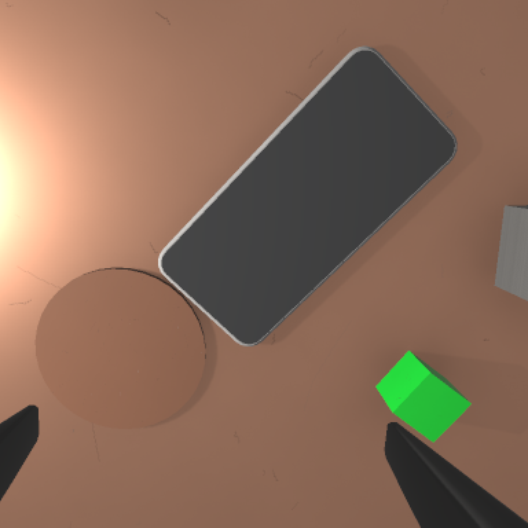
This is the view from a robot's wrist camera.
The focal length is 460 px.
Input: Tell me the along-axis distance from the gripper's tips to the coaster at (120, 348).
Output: 4.6 inches
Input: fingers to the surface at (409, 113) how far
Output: 6.9 inches
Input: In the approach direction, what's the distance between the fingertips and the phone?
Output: 4.3 inches
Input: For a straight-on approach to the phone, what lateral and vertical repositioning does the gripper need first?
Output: 1.8 inches to the right / 2.4 inches up
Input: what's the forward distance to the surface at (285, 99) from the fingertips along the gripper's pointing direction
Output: 4.6 inches
